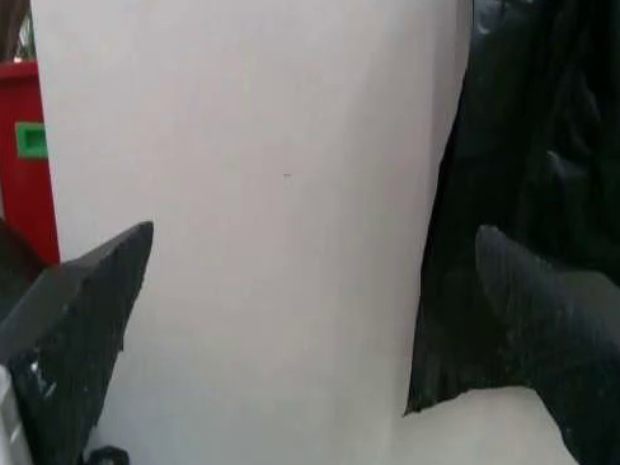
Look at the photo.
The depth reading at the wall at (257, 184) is 46.2 cm.
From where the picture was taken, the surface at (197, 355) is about 50.8 cm away.
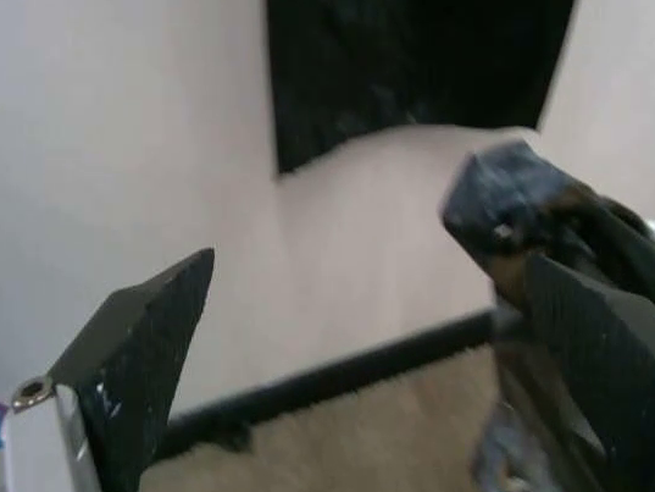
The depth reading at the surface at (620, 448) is 8.0 cm.
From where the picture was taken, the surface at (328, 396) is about 58.8 cm away.
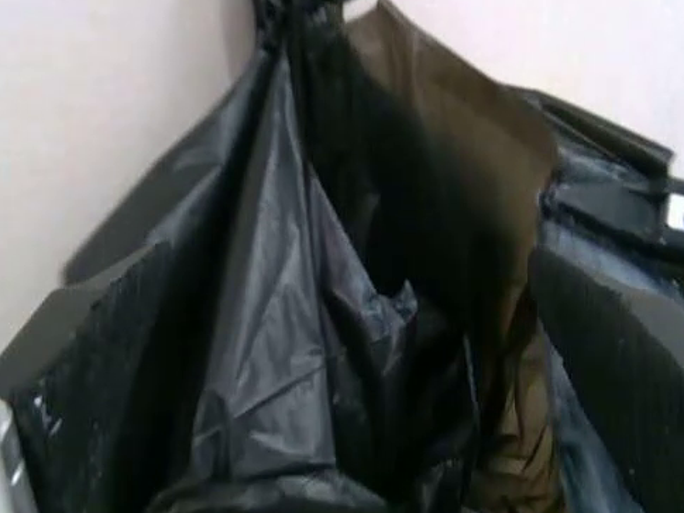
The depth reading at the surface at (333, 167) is 24.8 cm.
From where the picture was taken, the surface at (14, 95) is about 19.4 cm away.
